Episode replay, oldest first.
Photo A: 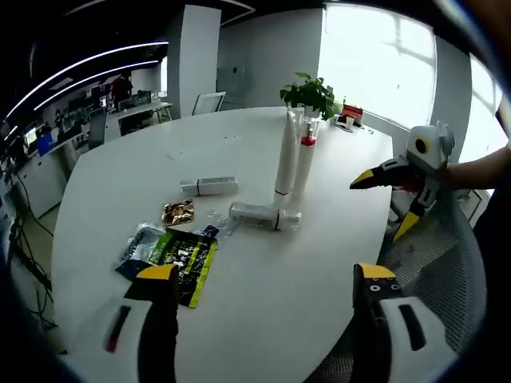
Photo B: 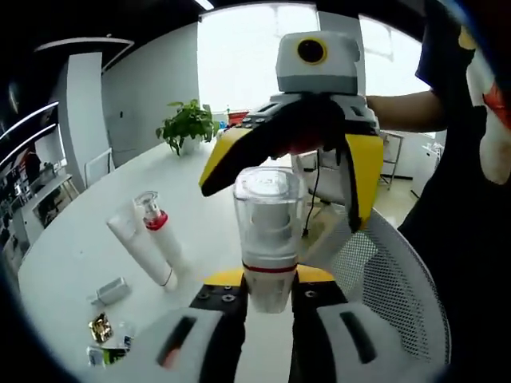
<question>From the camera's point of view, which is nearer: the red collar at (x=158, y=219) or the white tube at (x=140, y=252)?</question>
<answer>The white tube</answer>
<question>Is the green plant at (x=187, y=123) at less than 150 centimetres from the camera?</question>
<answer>Yes</answer>
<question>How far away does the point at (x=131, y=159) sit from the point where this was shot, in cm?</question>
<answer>267.4 centimetres</answer>
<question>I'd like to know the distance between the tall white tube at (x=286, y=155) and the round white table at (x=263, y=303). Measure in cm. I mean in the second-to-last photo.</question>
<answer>22.4 centimetres</answer>
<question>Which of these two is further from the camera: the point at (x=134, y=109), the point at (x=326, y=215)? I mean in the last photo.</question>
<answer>The point at (x=134, y=109)</answer>
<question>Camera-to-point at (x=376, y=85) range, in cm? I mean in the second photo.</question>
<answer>167.4 centimetres</answer>
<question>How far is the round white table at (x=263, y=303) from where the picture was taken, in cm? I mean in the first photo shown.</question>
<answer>18.2 centimetres</answer>
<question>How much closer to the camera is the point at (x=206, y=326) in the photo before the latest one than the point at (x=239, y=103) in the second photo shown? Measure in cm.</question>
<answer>204.2 centimetres</answer>
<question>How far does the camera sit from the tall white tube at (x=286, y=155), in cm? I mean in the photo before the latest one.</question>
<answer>26.8 centimetres</answer>
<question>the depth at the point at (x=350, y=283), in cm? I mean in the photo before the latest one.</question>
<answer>20.2 centimetres</answer>
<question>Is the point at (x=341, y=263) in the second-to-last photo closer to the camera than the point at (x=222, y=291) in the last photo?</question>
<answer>No</answer>
